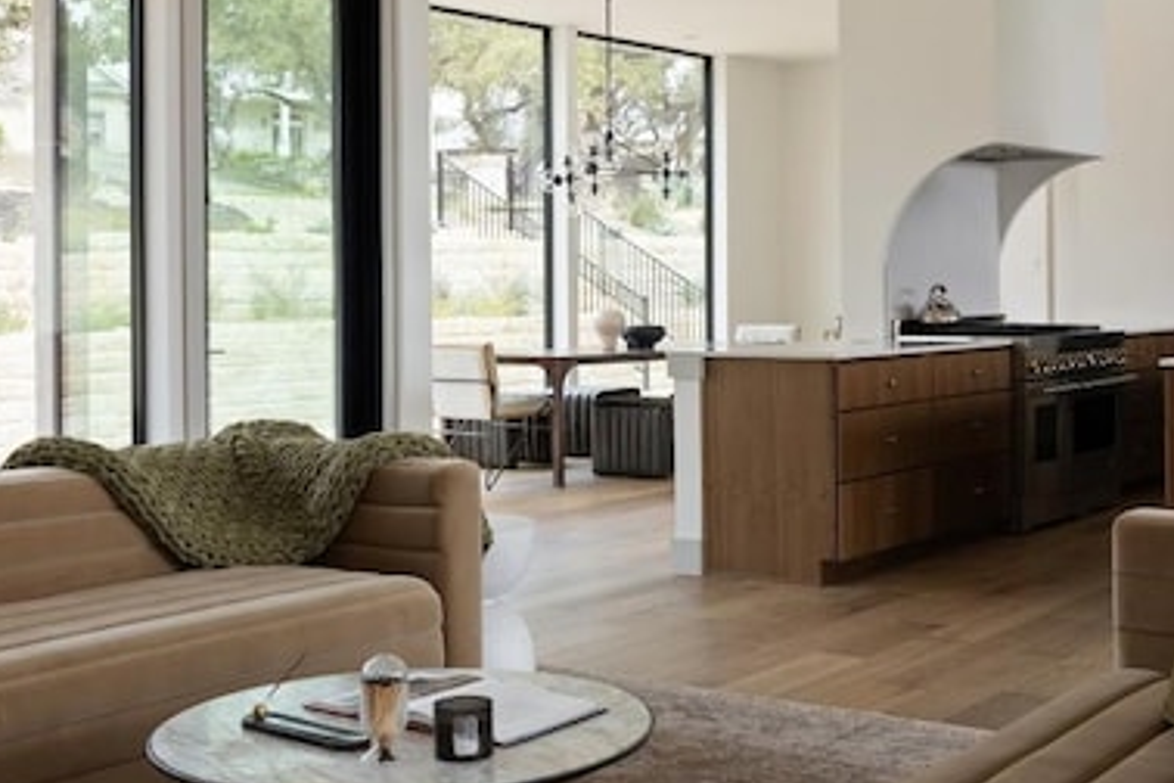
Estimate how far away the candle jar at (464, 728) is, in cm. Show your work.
Opposite edges: (464, 693), (464, 762)
True size ≈ 10.6 cm
Size in the image = 762 − 693 = 69 px
Focal length ≈ 1730 px
Depth = focal length × true size ÷ size in the image = 1730 × 10.6 ÷ 69 = 265.8 cm
